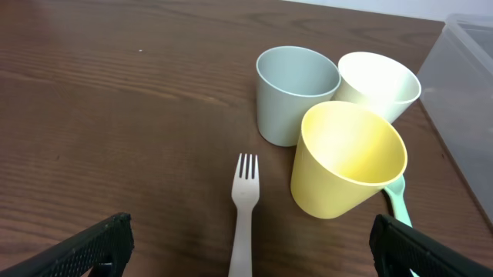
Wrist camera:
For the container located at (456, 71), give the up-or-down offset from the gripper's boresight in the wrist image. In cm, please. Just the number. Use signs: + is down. -1.8
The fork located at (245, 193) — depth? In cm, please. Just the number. 23.1
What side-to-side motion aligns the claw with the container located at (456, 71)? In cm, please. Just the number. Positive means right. +23.2
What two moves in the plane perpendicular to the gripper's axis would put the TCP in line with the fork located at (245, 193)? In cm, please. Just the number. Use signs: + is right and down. [-0.2, +7.5]
